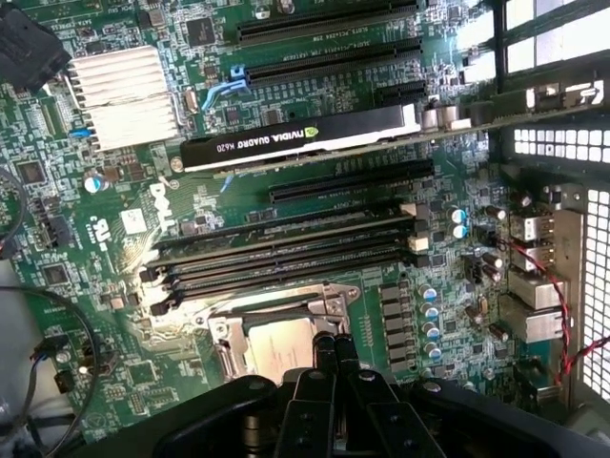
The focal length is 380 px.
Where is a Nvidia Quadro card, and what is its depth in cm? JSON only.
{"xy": [294, 135], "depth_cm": 13.5}
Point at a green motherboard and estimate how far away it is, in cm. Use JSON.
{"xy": [319, 170], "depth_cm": 20.8}
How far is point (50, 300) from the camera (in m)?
0.22
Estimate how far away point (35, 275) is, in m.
0.22
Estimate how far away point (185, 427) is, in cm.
8.0
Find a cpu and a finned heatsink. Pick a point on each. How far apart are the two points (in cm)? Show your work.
Cpu: pixel (283, 345), depth ≈ 22.8 cm
Finned heatsink: pixel (122, 83), depth ≈ 18.3 cm
Gap in the image plane ≈ 16.1 cm
Depth gap = 22.8 - 18.3 = 4.5 cm
Distance = sqrt(gap in the image plane^2 + depth gap^2) = sqrt(16.1^2 + 4.5^2) = 16.7 cm
